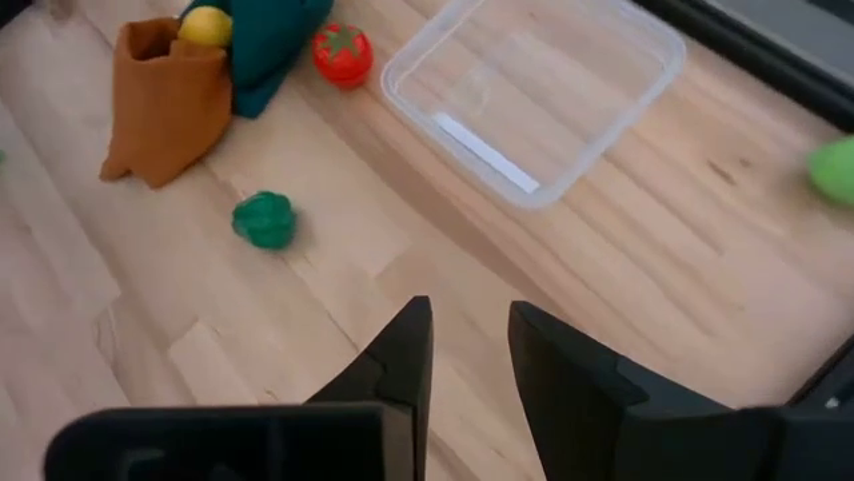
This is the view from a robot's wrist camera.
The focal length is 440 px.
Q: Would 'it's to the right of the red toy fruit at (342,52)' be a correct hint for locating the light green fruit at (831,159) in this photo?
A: Yes
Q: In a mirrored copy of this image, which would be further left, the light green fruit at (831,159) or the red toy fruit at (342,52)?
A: The light green fruit
